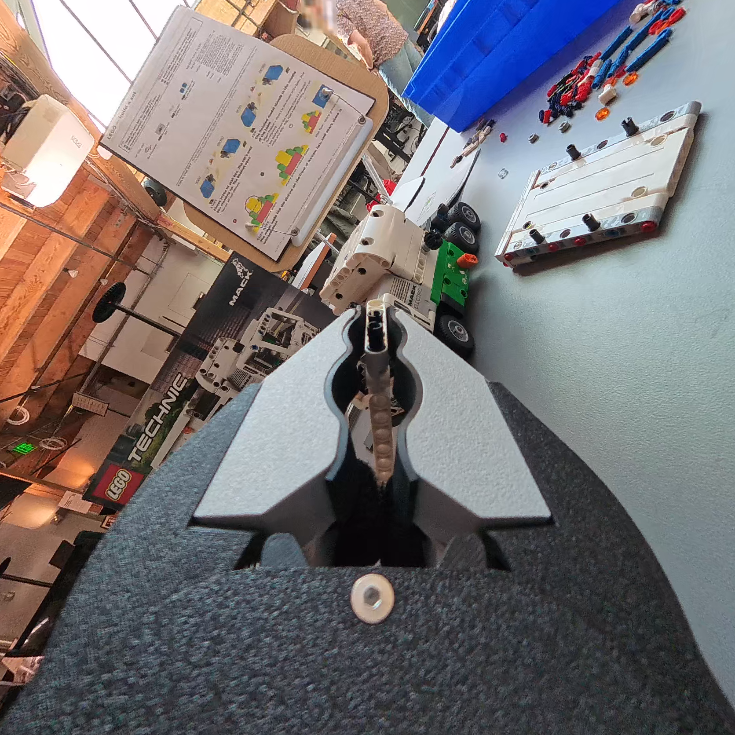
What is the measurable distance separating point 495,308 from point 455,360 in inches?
5.92

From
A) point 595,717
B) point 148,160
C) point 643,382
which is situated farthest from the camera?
point 148,160

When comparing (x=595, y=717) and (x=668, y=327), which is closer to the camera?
(x=595, y=717)

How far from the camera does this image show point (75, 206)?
15.378 ft

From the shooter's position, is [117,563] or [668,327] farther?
[668,327]

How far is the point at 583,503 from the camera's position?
0.218 ft

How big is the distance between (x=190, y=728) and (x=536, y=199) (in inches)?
10.76

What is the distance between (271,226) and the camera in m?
0.556

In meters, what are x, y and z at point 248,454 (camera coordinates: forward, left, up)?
(0.078, 0.025, -0.018)

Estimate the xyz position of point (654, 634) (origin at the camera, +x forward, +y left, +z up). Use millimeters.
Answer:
(50, -40, -37)

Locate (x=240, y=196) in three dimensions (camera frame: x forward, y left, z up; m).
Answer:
(0.568, 0.204, 0.278)

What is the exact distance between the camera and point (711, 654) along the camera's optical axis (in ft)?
0.295

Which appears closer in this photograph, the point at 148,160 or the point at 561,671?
the point at 561,671

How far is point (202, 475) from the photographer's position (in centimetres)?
7.4

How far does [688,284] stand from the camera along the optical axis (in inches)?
5.29

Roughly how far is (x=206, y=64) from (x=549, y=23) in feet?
1.801

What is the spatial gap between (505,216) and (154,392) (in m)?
0.449

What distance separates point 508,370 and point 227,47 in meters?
0.725

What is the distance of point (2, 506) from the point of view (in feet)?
17.288

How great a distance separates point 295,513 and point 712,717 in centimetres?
6.2

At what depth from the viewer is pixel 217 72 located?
1.902 feet

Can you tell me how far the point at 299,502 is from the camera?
6.8 centimetres

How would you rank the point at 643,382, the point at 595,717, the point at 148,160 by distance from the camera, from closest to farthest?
the point at 595,717 < the point at 643,382 < the point at 148,160
